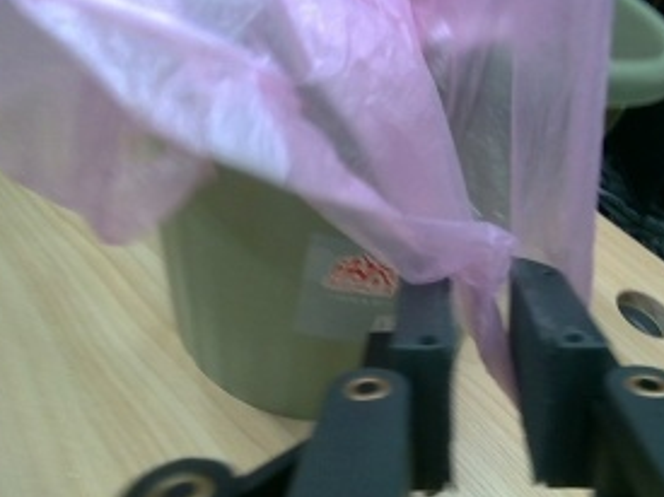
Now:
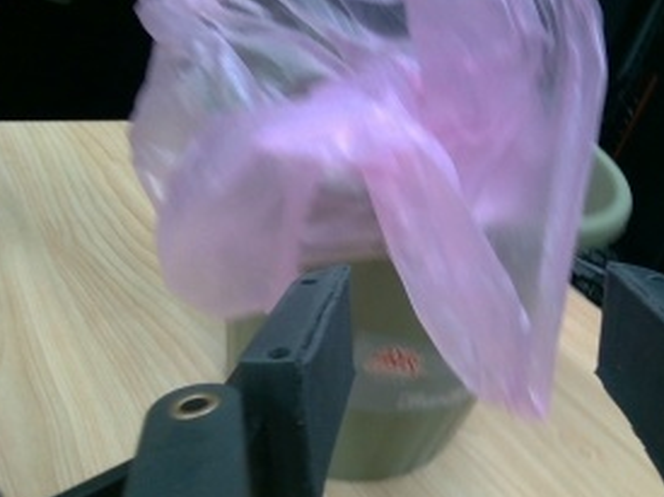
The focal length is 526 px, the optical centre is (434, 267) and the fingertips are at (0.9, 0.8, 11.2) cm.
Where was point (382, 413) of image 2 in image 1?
[352, 342]
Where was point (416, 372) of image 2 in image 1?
[392, 287]
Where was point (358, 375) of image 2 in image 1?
[308, 289]
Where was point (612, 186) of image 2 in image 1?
[657, 38]
